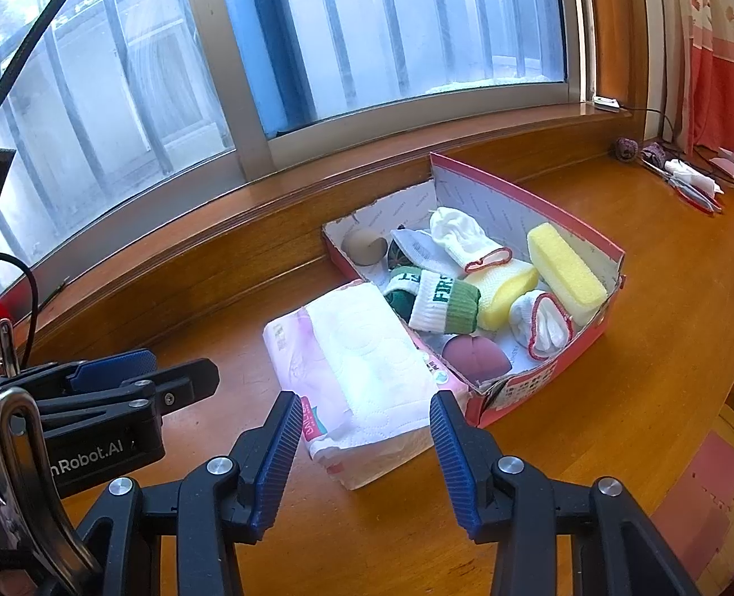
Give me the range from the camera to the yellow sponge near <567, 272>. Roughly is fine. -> 24 cm
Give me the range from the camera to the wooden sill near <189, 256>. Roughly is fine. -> 35 cm
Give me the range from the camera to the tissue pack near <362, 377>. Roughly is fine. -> 21 cm
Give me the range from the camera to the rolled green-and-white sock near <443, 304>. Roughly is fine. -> 25 cm
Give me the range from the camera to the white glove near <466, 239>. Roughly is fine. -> 33 cm
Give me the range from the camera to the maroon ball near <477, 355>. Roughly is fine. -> 24 cm
